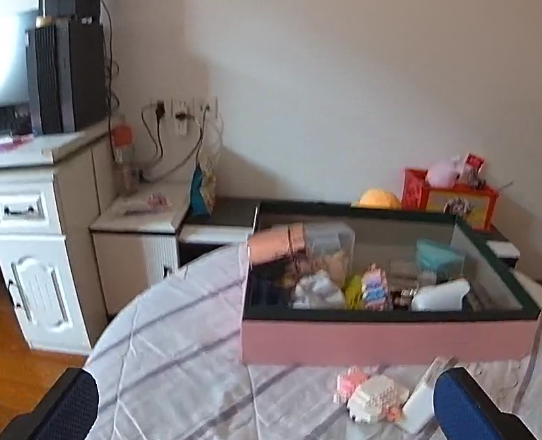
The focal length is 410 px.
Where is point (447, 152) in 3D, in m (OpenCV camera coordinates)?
(0.701, -0.277, 1.498)

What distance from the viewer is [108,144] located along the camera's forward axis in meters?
1.333

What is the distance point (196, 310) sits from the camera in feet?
1.283

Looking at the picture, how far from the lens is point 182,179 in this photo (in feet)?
5.025

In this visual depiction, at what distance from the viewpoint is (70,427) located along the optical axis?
0.082m

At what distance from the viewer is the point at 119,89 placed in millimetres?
1421

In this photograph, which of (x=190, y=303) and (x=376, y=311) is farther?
(x=190, y=303)

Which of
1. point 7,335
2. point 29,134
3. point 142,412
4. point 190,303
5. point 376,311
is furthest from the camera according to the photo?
point 7,335

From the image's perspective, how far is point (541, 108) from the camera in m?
1.409

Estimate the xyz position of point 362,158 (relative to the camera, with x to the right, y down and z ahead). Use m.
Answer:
(0.348, -0.239, 1.515)

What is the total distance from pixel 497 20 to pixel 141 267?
1634mm

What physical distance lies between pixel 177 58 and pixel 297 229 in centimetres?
123.6

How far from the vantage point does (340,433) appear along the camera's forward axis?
0.854ft

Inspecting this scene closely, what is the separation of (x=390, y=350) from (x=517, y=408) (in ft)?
0.425

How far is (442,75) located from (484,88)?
0.635 ft

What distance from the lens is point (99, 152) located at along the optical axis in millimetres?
1268

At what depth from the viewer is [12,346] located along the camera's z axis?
1.247 meters

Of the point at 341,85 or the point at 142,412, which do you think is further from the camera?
the point at 341,85

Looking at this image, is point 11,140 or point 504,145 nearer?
point 11,140

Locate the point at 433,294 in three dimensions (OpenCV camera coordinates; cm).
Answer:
(15.1, 6.7, 35.1)

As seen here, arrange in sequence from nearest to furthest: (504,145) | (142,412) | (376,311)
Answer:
(142,412), (376,311), (504,145)

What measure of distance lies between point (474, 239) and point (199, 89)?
1.197 metres

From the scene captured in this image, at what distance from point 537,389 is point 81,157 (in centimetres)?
124.4
